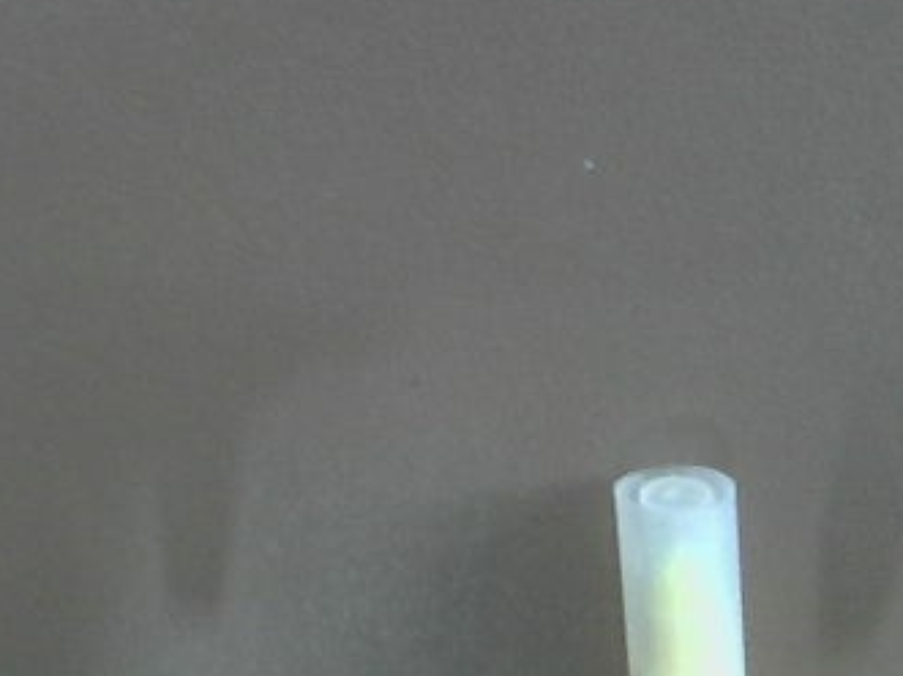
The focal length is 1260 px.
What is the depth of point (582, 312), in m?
0.172
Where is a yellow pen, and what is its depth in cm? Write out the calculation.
Pixel: (672, 511)
Opposite edges: (632, 663), (744, 657)
Apparent size = √((744 - 632)² + (663 - 657)²) = 112 px
Physical size ≈ 1.5 cm
Depth = focal length · physical size / apparent size = 1260 · 1.5 / 112 = 16.9 cm
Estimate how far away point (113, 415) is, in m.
0.178
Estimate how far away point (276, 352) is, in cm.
17.5
